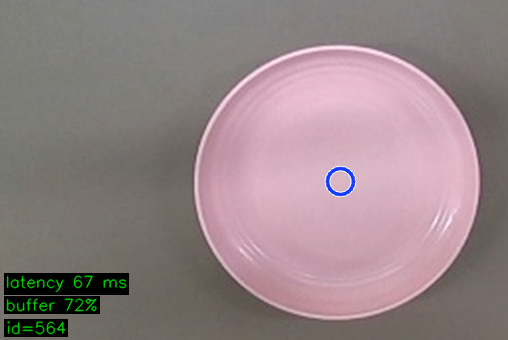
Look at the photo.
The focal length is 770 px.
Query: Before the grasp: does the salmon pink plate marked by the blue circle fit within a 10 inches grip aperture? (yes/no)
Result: Yes
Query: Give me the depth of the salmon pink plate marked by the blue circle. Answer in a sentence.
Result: Looking through the camera, the salmon pink plate marked by the blue circle is about 21.9 inches away.
